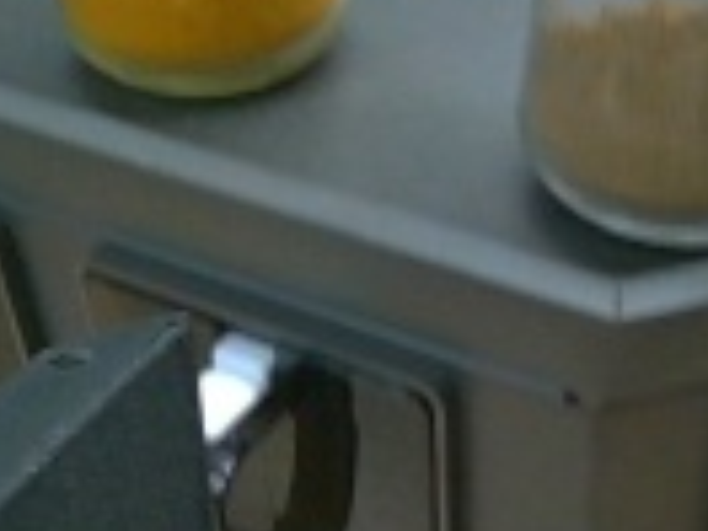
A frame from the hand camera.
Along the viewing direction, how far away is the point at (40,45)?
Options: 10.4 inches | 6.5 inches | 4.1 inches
10.4 inches
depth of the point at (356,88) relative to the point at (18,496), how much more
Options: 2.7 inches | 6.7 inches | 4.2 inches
6.7 inches
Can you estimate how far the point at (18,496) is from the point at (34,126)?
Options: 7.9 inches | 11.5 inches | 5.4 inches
5.4 inches
